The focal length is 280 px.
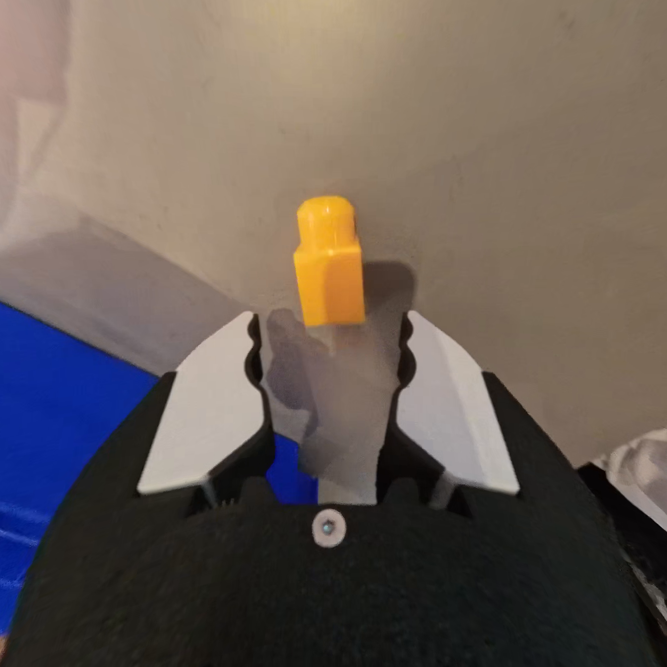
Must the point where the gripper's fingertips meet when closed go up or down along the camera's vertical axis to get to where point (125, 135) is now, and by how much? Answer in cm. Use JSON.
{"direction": "up", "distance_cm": 8.4}

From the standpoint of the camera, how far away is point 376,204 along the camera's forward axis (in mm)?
145

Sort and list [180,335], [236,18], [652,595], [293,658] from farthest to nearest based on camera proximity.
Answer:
[652,595] → [180,335] → [236,18] → [293,658]

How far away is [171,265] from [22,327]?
10.6 centimetres

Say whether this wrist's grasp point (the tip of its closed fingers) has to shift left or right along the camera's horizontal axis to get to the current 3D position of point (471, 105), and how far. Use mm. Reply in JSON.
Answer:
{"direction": "right", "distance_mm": 62}

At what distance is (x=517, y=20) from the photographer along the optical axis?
0.109 meters

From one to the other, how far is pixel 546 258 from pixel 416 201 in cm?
8.2

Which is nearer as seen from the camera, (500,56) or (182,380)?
(182,380)

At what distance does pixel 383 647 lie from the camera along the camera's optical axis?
0.123 feet

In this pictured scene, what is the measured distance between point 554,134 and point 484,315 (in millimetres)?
92

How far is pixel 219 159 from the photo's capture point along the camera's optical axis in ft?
0.449

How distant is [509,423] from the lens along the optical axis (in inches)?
2.86

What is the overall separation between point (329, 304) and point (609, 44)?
0.502 feet

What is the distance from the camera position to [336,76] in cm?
11.9

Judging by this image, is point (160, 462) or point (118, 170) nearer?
point (160, 462)

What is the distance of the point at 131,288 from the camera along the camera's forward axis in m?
0.174

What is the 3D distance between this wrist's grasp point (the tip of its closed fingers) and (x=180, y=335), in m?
0.114

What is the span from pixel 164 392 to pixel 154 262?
116mm

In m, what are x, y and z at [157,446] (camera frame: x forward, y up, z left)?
(0.067, -0.027, 0.042)

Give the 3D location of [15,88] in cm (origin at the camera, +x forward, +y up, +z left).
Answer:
(12.5, 10.9, 14.2)

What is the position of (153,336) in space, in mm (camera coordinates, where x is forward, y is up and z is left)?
(192, -2, 124)

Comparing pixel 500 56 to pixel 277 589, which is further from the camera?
pixel 500 56

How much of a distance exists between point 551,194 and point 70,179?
0.799 ft

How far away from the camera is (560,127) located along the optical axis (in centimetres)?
12.5

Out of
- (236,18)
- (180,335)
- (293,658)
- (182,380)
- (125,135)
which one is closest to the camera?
(293,658)

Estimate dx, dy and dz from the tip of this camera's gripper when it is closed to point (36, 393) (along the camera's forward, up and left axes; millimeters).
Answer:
(8, -42, 159)

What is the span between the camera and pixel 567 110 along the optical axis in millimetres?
122
